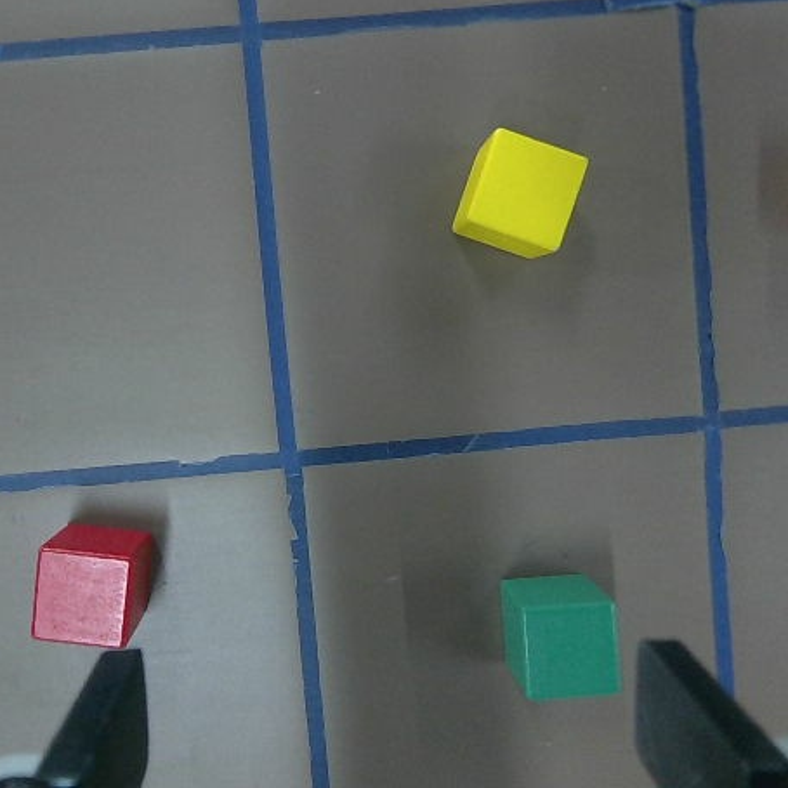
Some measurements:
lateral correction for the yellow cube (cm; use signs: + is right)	8.5
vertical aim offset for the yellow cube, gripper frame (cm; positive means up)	12.6
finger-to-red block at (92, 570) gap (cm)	27.9
